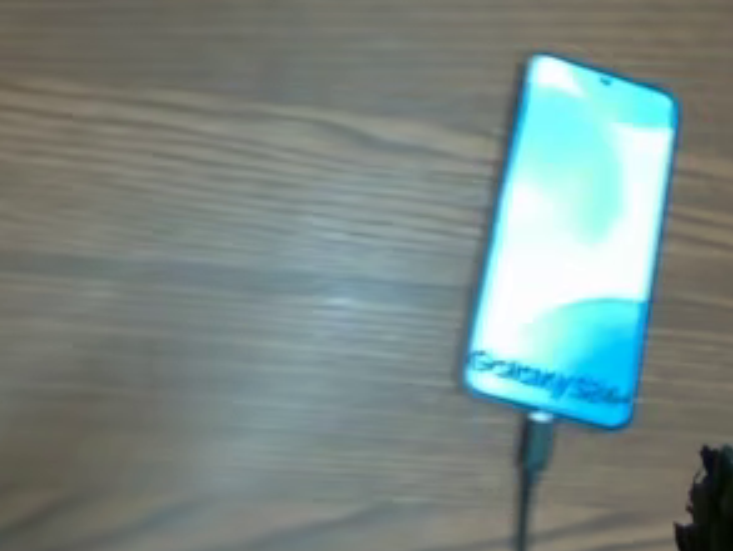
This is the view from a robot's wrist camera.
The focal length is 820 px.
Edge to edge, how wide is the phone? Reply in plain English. The real-world width of the phone is close to 7.7 centimeters.
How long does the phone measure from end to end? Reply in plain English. The real-world length of the phone comes to approximately 15.6 centimeters.
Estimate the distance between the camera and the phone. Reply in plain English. Seen from the camera, the phone lies at a depth of 34.4 centimeters.
